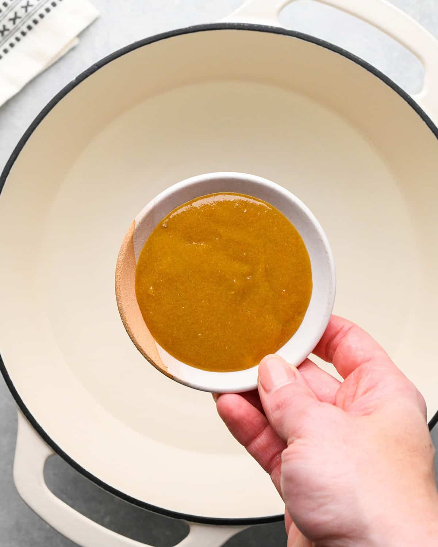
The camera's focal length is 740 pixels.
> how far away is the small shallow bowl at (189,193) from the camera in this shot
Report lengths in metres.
The small shallow bowl at (189,193) is at a depth of 0.347 m.
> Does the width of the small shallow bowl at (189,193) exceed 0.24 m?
no
